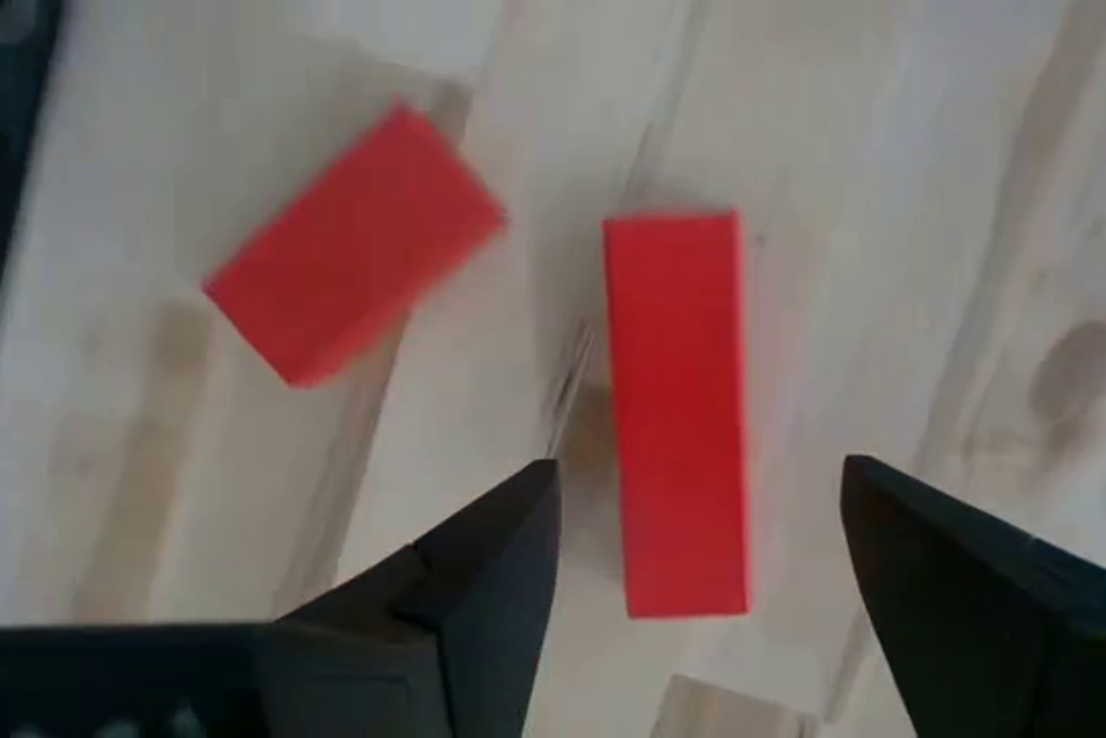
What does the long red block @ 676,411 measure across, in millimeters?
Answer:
About 27 millimeters, judging by the image.
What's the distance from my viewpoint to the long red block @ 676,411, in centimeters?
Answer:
The depth is 14.2 centimeters.
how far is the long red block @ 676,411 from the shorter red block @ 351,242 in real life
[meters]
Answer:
0.081 meters
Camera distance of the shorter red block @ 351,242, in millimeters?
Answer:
Its depth is about 147 millimeters.
